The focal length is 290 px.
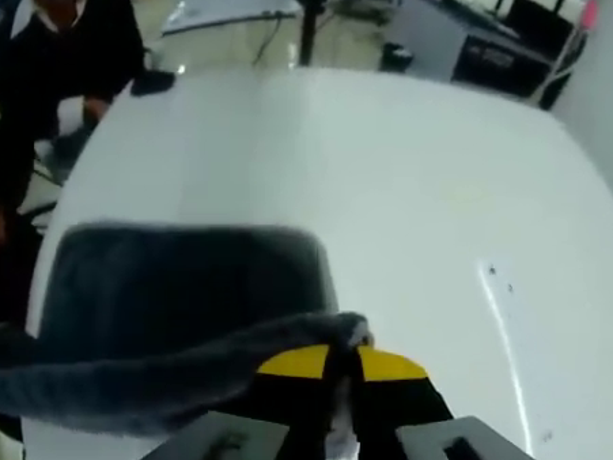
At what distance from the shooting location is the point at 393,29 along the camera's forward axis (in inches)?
84.57

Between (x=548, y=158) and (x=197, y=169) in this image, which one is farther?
(x=548, y=158)

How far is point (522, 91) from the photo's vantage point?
170.0 cm

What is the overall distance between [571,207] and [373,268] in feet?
1.470

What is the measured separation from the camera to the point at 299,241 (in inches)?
11.69

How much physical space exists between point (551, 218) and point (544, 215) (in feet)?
0.058

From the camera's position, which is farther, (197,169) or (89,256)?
(197,169)

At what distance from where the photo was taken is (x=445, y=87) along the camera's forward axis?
55.0 centimetres

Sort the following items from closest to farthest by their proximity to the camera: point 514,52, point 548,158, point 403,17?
point 548,158 < point 514,52 < point 403,17

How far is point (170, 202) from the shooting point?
317 mm

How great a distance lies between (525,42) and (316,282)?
2414mm

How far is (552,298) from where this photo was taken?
27.1 cm

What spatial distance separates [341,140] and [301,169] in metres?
0.085

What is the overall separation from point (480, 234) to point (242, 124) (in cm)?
36.9

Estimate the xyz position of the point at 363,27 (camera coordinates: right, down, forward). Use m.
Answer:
(0.620, -2.388, 2.755)

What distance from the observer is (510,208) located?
35.3cm

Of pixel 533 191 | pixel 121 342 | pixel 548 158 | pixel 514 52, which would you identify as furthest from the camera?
pixel 514 52

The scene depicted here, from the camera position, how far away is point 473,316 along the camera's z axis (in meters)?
0.262

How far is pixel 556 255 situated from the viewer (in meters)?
0.311

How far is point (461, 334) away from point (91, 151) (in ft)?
1.857

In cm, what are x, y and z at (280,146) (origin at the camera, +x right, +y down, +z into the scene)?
(-3.6, -11.3, 38.1)

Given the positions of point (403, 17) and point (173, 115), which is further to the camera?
point (403, 17)

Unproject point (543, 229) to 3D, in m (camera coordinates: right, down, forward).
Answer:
(0.364, 0.004, 0.337)
